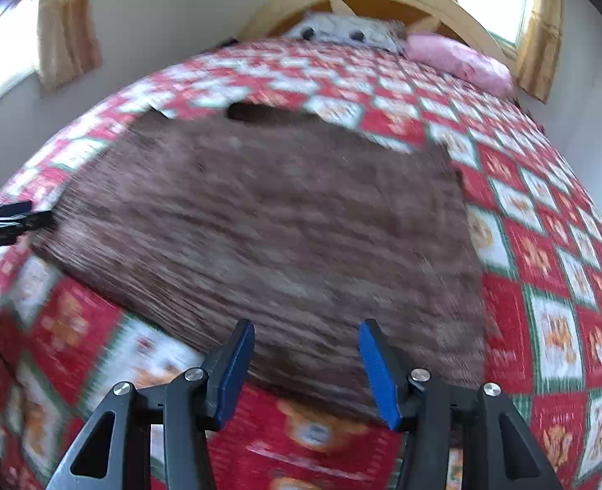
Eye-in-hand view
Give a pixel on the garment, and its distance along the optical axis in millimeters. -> 269,230, 180 millimetres
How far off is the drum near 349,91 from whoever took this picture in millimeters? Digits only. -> Not in the image
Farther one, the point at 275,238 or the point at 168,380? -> point at 275,238
